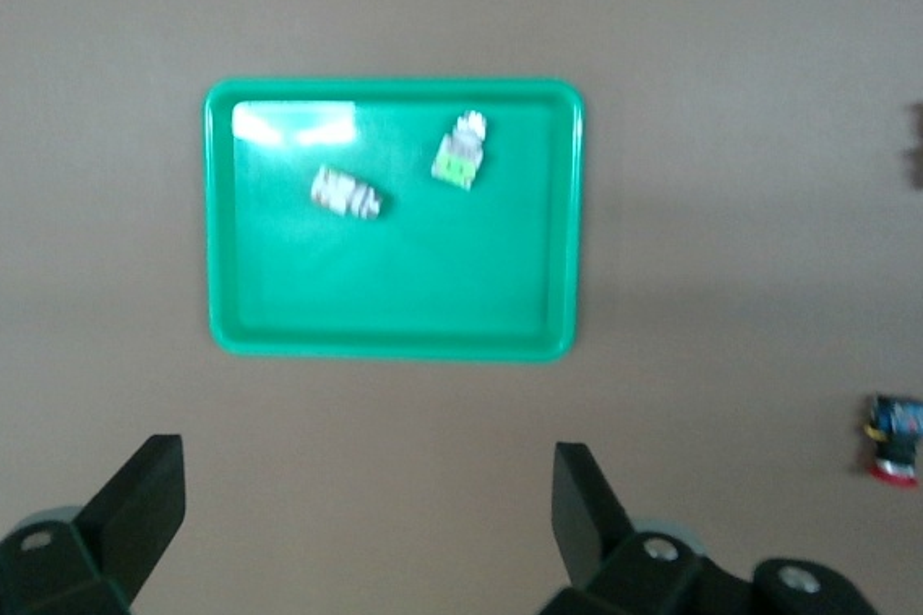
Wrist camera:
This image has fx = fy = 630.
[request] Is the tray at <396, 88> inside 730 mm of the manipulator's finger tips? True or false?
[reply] true
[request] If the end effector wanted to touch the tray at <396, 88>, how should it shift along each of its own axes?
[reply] left by 1 mm, up by 161 mm, forward by 404 mm
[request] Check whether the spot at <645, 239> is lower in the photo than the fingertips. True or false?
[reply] false
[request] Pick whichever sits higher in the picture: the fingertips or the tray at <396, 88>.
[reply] the tray at <396, 88>
